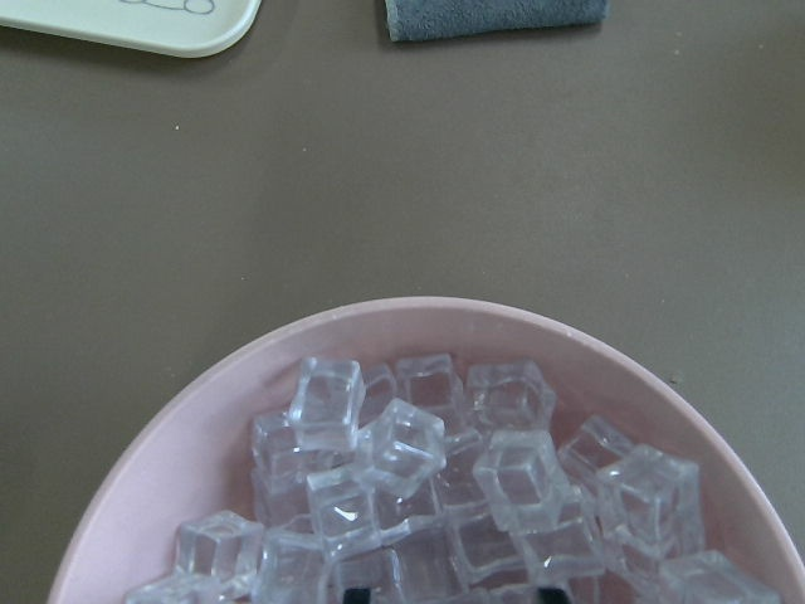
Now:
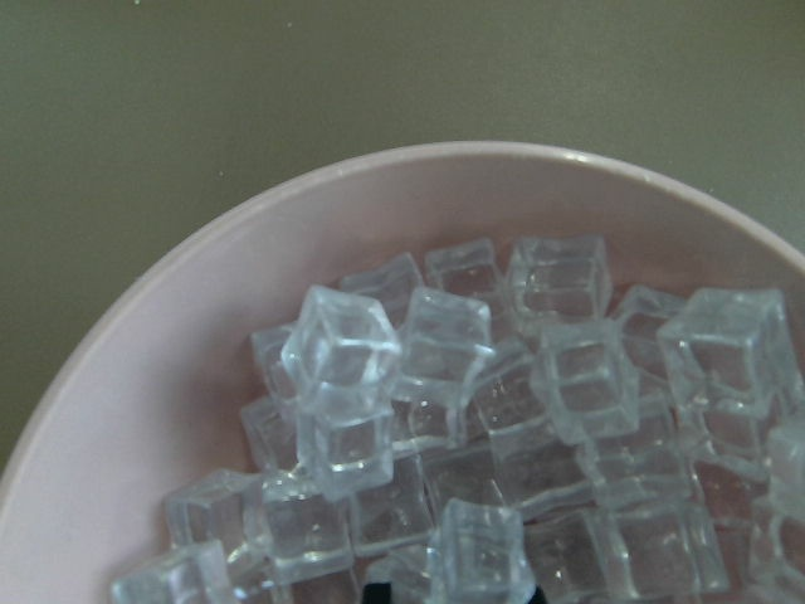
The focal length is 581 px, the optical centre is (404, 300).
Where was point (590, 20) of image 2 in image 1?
[564, 148]
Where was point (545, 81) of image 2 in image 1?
[522, 200]
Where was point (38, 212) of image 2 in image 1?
[91, 299]
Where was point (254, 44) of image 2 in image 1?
[278, 160]
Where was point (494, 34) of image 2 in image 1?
[481, 158]
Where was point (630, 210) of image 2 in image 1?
[559, 349]
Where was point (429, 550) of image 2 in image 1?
out of view
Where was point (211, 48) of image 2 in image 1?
[243, 163]
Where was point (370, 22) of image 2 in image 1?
[377, 144]
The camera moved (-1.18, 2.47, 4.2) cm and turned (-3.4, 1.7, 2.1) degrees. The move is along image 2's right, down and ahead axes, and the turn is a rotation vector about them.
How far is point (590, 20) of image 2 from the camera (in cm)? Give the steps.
In image 1: (564, 148)
Lens distortion: small
Without the rotation = (564, 148) rotated by (3.4, -1.7, -2.1) degrees = (542, 106)
Disparity in y = 106 - 20 = 86 px
Pixels from centre = 106 - 300 = -194 px
Depth = (focal length · move down - pixels from centre · move ahead) / disparity = (581 · 2.47 - (-194) · 4.2) / 86 = (1435.07 - (-814.8)) / 86 = 2249.87 / 86 = 26.2 cm
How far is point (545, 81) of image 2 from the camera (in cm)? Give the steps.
In image 1: (522, 200)
Lens distortion: small
Without the rotation = (522, 200) rotated by (3.4, -1.7, -2.1) degrees = (501, 161)
Disparity in y = 161 - 81 = 80 px
Pixels from centre = 161 - 300 = -139 px
Depth = (focal length · move down - pixels from centre · move ahead) / disparity = (581 · 2.47 - (-139) · 4.2) / 80 = (1435.07 - (-583.8)) / 80 = 2018.87 / 80 = 25.2 cm
